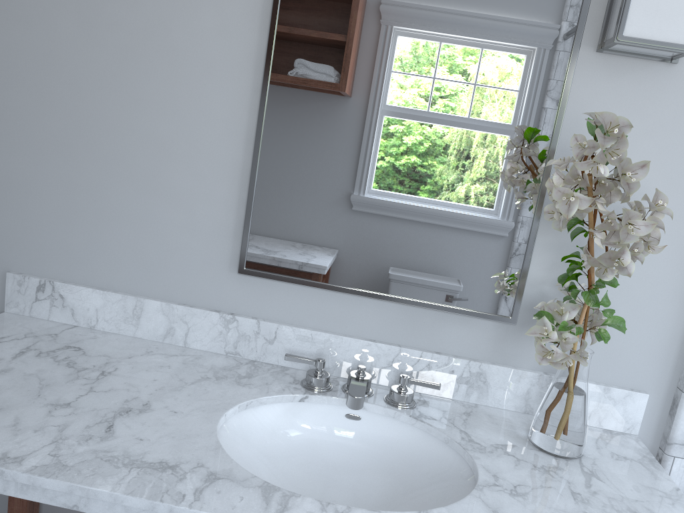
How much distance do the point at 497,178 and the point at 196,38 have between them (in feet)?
2.57

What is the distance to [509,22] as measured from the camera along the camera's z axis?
1308 millimetres

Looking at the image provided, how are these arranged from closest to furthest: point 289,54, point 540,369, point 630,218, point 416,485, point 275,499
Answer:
1. point 275,499
2. point 630,218
3. point 416,485
4. point 289,54
5. point 540,369

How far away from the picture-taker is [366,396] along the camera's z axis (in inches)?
55.8

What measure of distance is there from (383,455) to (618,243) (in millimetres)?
696

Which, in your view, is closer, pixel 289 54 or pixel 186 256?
pixel 289 54

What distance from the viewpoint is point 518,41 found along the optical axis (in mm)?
1313

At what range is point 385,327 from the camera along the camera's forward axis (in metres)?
1.49

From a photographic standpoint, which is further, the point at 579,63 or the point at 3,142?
the point at 3,142

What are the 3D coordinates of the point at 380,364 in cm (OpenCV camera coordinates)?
(10, 27, 149)

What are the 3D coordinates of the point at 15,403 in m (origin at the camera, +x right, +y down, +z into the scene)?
(-0.63, 0.28, 1.14)

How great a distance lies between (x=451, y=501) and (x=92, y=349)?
902mm

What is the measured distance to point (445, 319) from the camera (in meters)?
1.47

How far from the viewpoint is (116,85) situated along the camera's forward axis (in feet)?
4.77

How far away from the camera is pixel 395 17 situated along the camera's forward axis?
133cm

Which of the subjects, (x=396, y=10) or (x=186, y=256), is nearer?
(x=396, y=10)

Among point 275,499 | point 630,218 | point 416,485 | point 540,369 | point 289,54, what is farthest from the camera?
point 540,369

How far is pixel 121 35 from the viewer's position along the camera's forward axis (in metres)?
1.43

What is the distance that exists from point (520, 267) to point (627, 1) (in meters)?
0.60

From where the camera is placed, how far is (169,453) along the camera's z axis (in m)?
1.05

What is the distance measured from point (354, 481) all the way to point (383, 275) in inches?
18.7

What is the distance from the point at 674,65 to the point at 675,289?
0.51 metres

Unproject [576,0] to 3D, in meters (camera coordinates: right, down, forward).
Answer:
(0.51, -0.56, 1.29)
